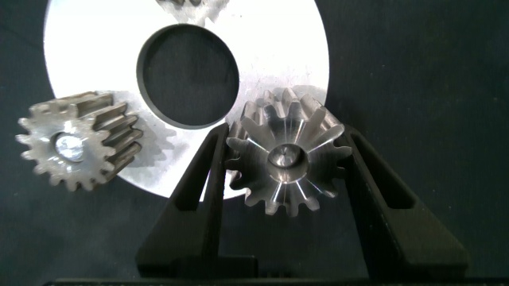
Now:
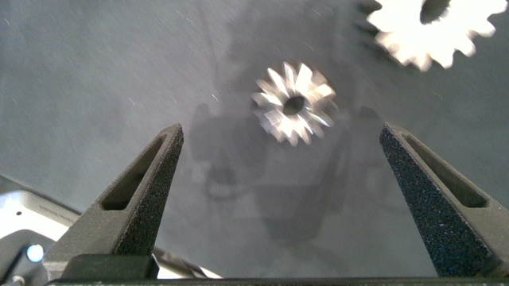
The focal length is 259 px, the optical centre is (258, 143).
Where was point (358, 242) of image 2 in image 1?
out of view
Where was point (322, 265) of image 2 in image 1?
out of view
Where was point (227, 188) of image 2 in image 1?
out of view
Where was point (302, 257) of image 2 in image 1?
out of view
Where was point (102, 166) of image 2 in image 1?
out of view
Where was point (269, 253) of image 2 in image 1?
out of view
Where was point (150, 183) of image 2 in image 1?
on the gripper
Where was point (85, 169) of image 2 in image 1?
out of view
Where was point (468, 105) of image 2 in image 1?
out of view
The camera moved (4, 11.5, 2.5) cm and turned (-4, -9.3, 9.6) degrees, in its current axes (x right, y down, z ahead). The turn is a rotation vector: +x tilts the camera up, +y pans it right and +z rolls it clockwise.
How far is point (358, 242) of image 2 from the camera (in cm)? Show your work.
Match in image 1: out of view, so can't triangulate
Estimated depth: about 19.8 cm
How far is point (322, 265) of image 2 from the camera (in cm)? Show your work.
Match in image 1: out of view, so can't triangulate
Estimated depth: about 21.2 cm
